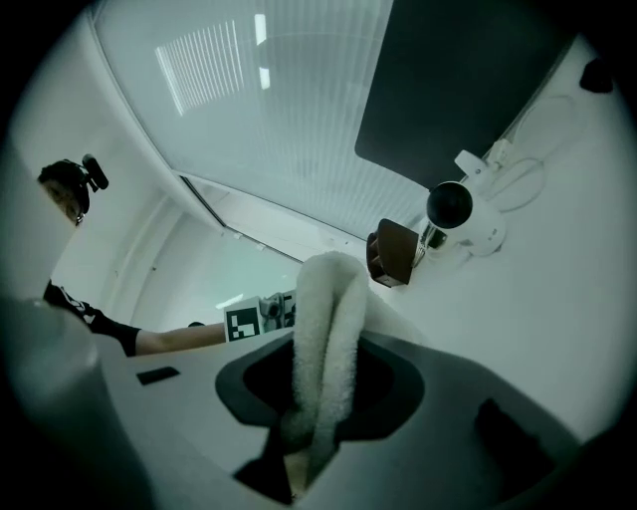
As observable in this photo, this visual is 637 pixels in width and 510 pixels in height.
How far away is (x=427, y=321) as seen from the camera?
224 mm

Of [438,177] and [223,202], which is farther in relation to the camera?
[223,202]

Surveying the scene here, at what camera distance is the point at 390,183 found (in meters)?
0.388

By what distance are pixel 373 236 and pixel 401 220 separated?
13.1 centimetres

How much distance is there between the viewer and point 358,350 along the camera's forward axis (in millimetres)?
77

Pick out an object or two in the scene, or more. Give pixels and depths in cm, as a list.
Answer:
- cloth [327, 339]: 8.3 cm

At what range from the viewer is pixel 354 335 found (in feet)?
0.265

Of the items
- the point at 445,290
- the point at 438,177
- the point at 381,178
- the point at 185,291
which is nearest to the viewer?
the point at 445,290

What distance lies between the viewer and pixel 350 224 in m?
0.633

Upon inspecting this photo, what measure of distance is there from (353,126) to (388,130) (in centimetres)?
11.0

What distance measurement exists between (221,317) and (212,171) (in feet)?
5.053

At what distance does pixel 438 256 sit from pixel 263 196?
0.767 metres

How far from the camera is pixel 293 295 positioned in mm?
259

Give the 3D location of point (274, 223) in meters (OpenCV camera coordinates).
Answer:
(-0.633, -0.429, 1.968)

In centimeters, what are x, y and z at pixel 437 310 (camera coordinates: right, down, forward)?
(20.0, 9.5, 21.2)

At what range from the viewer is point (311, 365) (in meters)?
0.075

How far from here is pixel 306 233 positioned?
6.326 ft

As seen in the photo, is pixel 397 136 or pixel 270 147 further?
pixel 270 147
